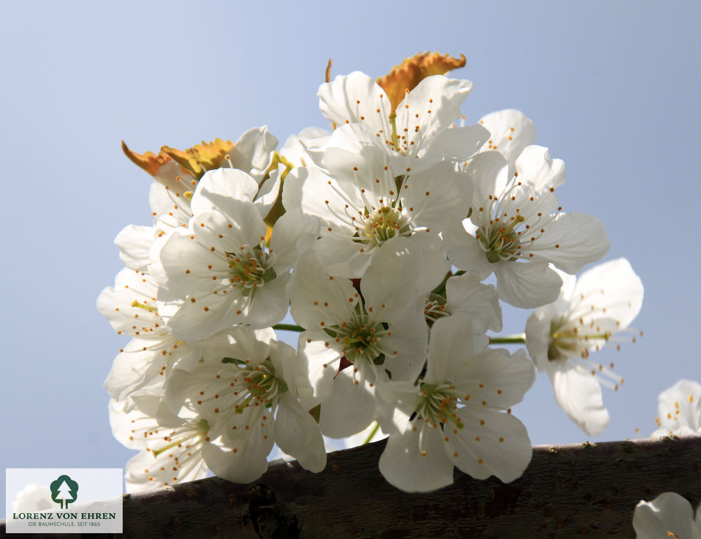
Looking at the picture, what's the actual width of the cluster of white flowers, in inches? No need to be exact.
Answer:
4 inches
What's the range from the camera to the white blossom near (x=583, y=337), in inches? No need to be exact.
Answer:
6 inches
